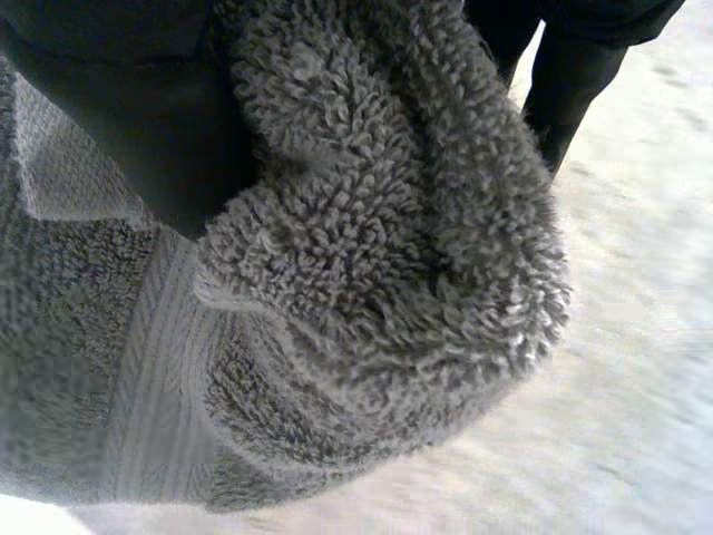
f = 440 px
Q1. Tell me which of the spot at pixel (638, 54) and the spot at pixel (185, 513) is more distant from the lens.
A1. spot at pixel (638, 54)

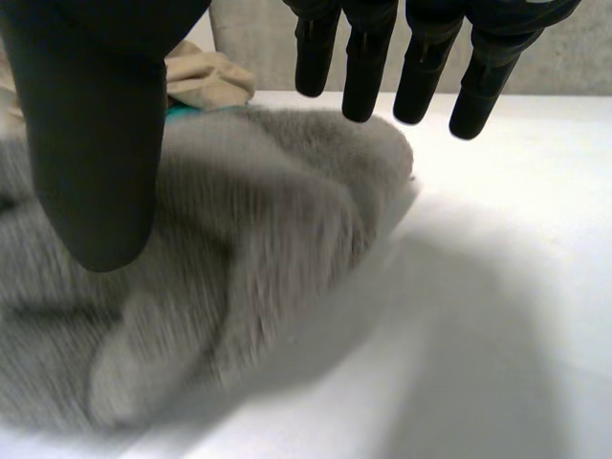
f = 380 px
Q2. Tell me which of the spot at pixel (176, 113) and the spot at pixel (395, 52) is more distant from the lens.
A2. spot at pixel (395, 52)

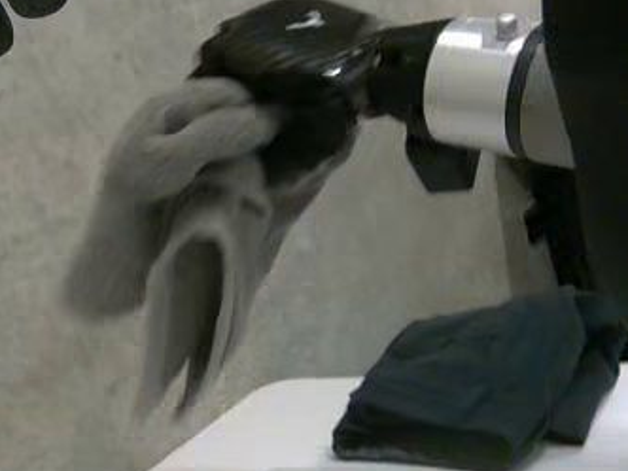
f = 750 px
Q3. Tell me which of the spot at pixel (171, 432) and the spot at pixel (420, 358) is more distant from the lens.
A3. spot at pixel (171, 432)

